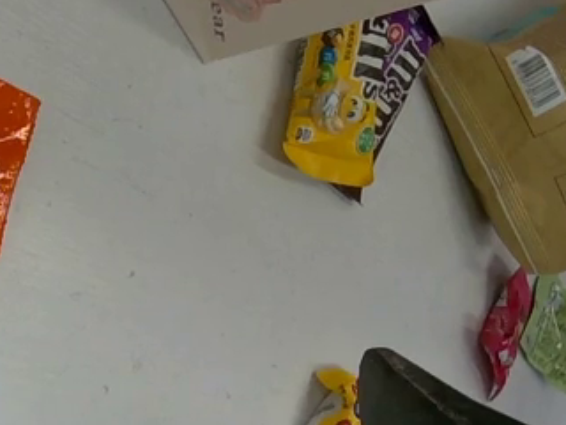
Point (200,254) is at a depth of 35.7 cm.
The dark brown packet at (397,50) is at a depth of 44.7 cm.
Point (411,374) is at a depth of 12.4 cm.
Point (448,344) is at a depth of 54.2 cm.
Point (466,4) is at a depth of 55.0 cm.
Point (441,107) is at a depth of 51.5 cm.
